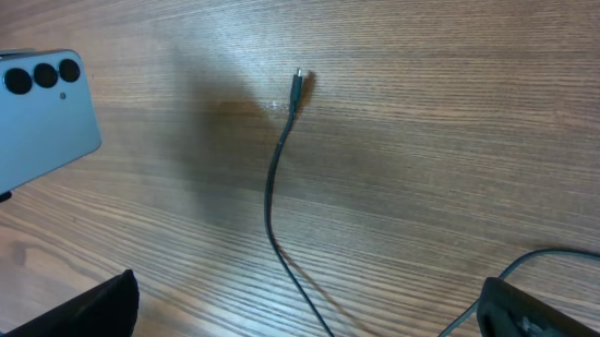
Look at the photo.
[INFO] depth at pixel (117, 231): 469 mm
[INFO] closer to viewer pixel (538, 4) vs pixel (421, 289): Pixel (538, 4)
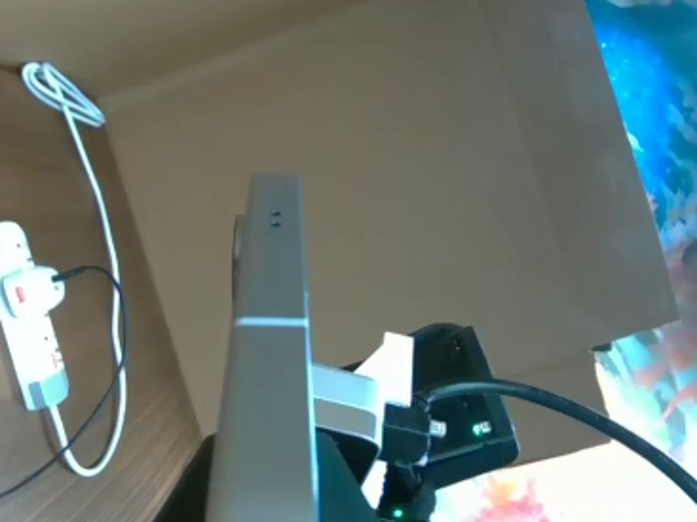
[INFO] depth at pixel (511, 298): 1004 mm
